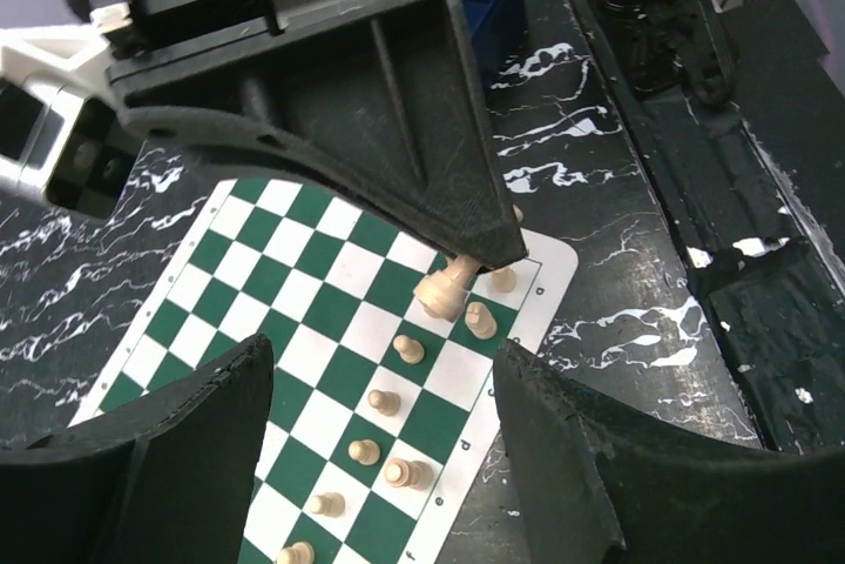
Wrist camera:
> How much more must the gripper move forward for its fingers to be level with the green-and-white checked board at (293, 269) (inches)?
Roughly 7.7 in.
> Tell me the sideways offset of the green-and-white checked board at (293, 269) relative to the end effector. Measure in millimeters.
Left by 76 mm.
